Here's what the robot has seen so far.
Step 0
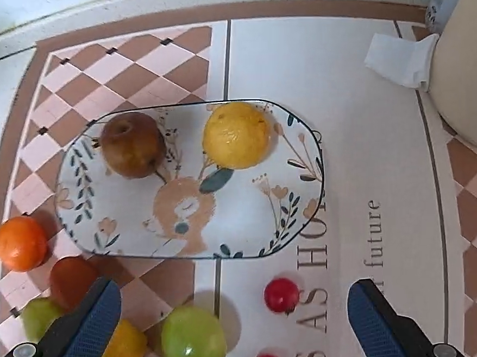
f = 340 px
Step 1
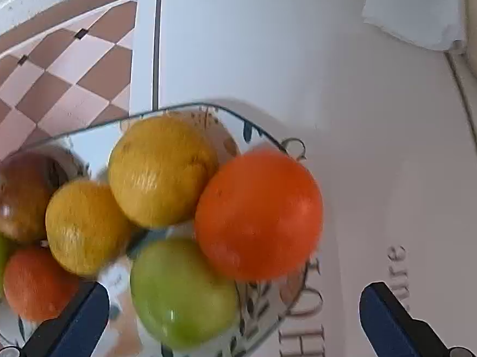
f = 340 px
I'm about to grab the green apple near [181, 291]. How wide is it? 5.9 cm.
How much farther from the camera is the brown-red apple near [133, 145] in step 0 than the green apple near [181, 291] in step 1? 14.8 cm.
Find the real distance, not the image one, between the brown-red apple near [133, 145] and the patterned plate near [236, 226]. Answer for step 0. 12.2 cm.
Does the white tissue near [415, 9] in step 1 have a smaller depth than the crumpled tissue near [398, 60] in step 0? Yes.
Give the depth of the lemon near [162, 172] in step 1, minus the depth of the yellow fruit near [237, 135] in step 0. -12.3 cm.
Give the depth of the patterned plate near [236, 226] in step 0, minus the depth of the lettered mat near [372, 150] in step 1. 11.2 cm.
